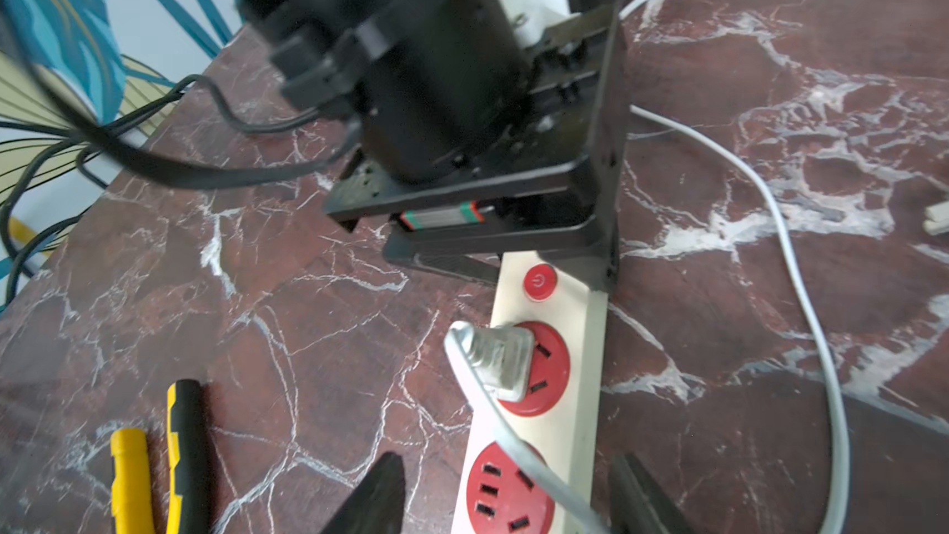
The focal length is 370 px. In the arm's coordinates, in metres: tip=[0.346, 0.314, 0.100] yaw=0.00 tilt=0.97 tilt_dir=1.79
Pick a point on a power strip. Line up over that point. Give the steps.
Power strip: pixel (559, 433)
Where the gripper would land: (550, 470)
Gap right in the image ≈ 0.005 m
Gap up in the image ≈ 0.012 m
Image right, in the arm's axes = (cos(yaw), sin(yaw)) = (cos(0.00), sin(0.00)) = (1.000, 0.000)
Image up, in the arm's axes = (-sin(yaw), cos(yaw)) = (0.000, 1.000)
Move = gap right × image right + gap up × image up = 0.005 × (1.000, 0.000) + 0.012 × (0.000, 1.000) = (0.005, 0.012) m
Target = tip + move = (0.346, 0.314) + (0.005, 0.012) = (0.351, 0.326) m
Distance to move = √(0.005² + 0.012²) = 0.013 m
Lined up before the move (within 0.02 m)? 0.013 < 0.02, so yes
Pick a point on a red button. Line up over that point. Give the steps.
Red button: pixel (540, 280)
Where the gripper would land: (550, 470)
Gap right in the image ≈ 0.000 m
Gap up in the image ≈ 0.071 m
Image right, in the arm's axes = (cos(yaw), sin(yaw)) = (cos(0.00), sin(0.00)) = (1.000, 0.000)
Image up, in the arm's axes = (-sin(yaw), cos(yaw)) = (0.000, 1.000)
Move = gap right × image right + gap up × image up = 0.000 × (1.000, 0.000) + 0.071 × (0.000, 1.000) = (0.000, 0.071) m
Target = tip + move = (0.346, 0.314) + (0.000, 0.071) = (0.346, 0.385) m
Distance to move = √(0.000² + 0.071²) = 0.071 m
Lined up before the move (within 0.02 m)? 0.071 ≥ 0.02, so no
